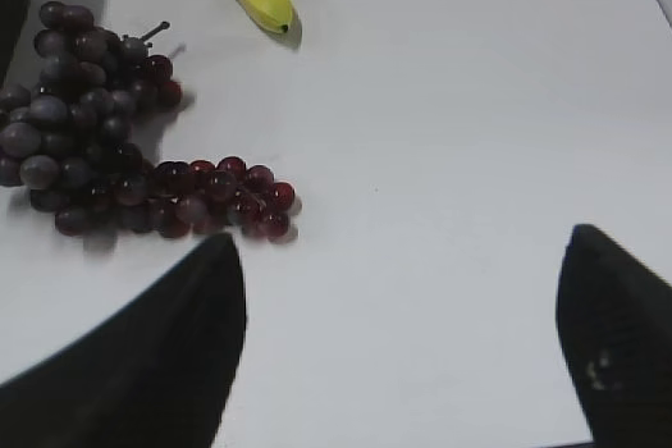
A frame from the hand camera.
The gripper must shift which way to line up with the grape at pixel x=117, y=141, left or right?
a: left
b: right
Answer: a
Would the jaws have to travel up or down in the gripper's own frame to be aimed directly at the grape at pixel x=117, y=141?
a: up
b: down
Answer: b
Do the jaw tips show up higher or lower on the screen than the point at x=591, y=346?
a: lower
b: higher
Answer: b
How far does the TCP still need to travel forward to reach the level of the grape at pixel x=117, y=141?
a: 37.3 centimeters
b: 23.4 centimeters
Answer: b
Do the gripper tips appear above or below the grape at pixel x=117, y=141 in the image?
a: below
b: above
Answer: a
